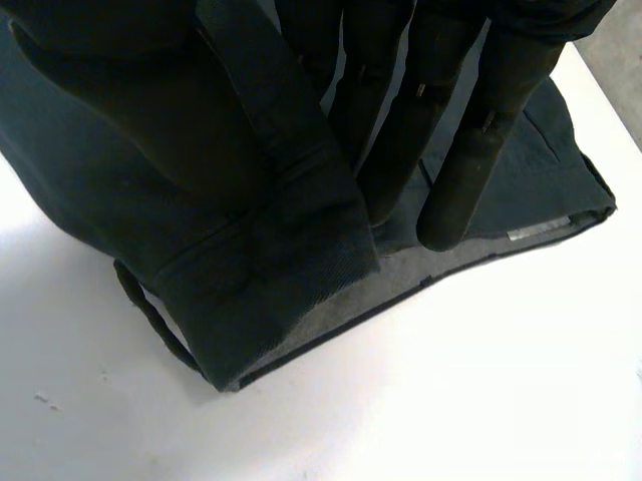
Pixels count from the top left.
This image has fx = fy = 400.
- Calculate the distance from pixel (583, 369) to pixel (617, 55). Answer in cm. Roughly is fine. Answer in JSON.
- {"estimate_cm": 55}
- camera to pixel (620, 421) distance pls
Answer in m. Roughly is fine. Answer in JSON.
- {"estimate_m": 0.27}
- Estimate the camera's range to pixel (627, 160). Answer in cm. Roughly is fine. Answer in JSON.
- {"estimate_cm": 53}
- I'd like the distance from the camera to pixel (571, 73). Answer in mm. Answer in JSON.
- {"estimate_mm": 563}
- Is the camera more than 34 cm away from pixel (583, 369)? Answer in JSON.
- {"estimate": false}
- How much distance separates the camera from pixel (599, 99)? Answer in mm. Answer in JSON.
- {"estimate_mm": 579}
